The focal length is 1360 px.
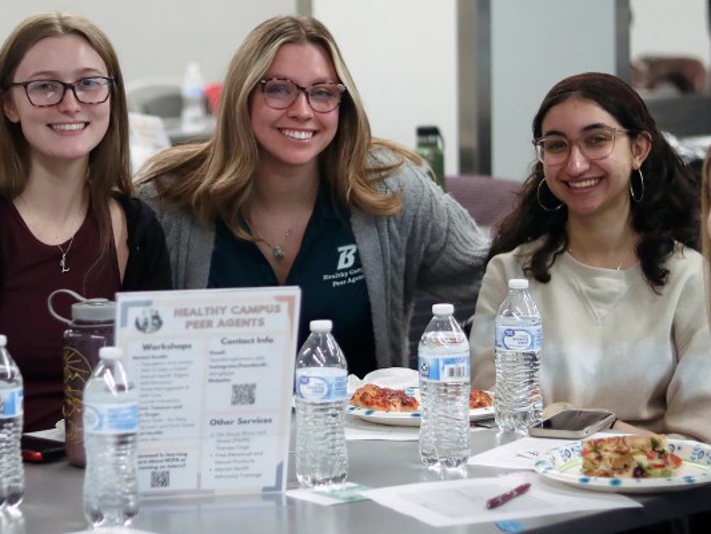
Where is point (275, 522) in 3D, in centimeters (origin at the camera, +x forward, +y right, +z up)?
(174, -10, -33)

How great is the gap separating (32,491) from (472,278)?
4.93 feet

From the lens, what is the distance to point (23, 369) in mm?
2567

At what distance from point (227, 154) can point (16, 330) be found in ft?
2.04

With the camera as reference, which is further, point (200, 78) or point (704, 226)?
point (200, 78)

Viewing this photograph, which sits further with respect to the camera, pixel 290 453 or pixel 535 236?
pixel 535 236

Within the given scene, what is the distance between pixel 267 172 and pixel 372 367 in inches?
19.9

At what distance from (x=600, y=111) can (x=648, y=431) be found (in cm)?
62

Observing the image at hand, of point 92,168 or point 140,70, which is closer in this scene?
point 92,168

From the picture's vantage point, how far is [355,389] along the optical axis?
8.15 feet

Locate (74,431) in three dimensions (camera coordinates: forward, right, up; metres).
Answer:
(2.00, -0.41, -0.24)

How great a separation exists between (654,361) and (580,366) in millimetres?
139

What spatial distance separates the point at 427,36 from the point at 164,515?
3.23 meters

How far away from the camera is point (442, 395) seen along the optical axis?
6.89 ft

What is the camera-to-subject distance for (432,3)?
470cm

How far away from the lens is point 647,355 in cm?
257

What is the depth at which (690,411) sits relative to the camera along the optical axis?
250cm

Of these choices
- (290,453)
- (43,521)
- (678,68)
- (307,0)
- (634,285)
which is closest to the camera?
(43,521)

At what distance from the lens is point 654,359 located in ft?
8.42

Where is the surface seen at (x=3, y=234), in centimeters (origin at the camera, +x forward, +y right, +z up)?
(261, -67, 6)

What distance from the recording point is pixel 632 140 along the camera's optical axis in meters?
2.68

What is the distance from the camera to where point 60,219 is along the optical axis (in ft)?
8.81

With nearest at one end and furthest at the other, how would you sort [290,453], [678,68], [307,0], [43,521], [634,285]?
[43,521]
[290,453]
[634,285]
[307,0]
[678,68]
